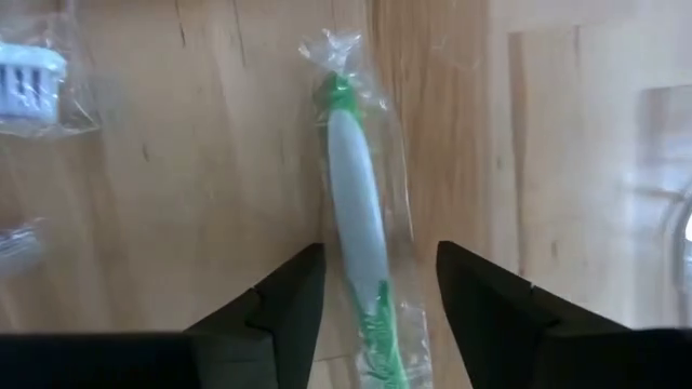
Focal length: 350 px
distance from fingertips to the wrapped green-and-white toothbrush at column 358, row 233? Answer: ~0.014 m
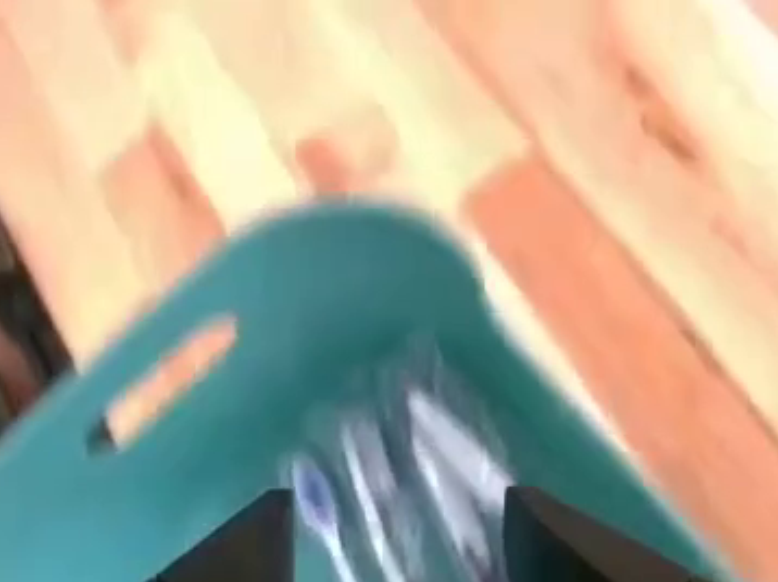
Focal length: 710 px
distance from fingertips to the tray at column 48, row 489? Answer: ~0.146 m
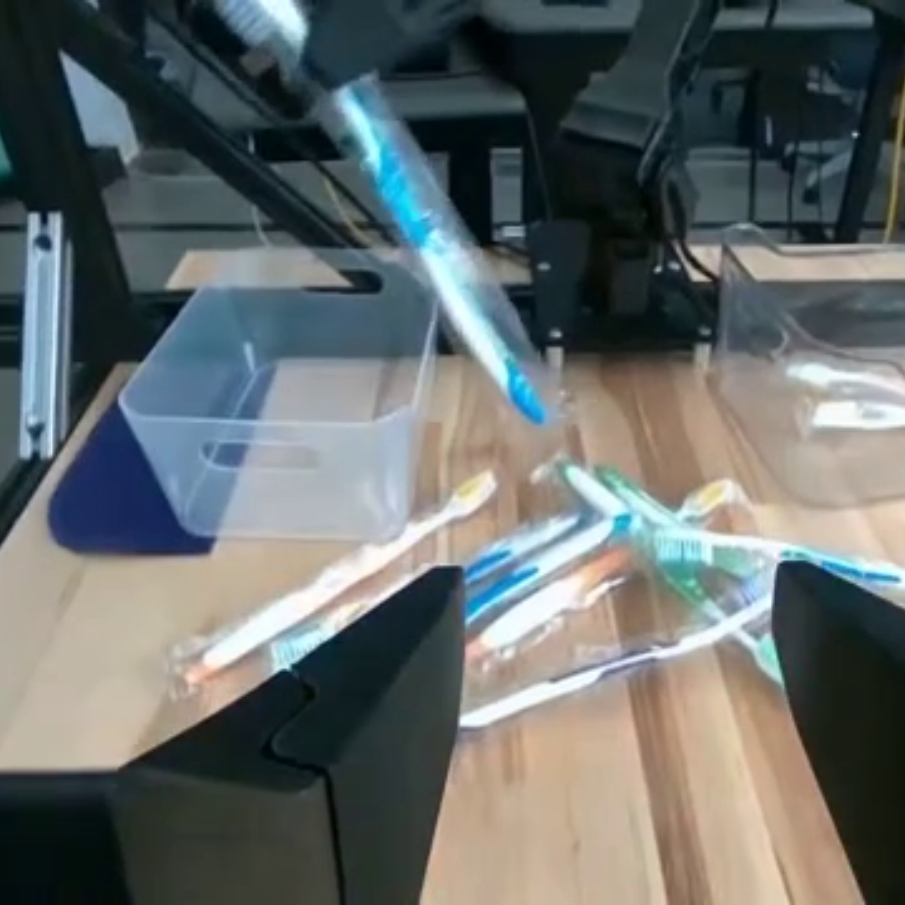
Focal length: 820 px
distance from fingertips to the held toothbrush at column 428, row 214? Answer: ~0.182 m
